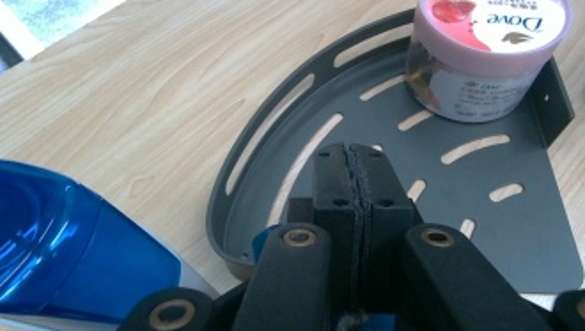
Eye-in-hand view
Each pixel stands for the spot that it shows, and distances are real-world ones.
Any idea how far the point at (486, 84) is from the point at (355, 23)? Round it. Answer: 15 cm.
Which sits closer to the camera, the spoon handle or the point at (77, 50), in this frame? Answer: No spoon handle in view, so I can't say.
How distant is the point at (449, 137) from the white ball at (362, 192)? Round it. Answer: I can't find the white ball in this picture.
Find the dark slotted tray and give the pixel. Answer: (483, 218)
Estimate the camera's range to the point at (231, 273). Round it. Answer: 24 cm.
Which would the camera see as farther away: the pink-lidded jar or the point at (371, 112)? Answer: The point at (371, 112).
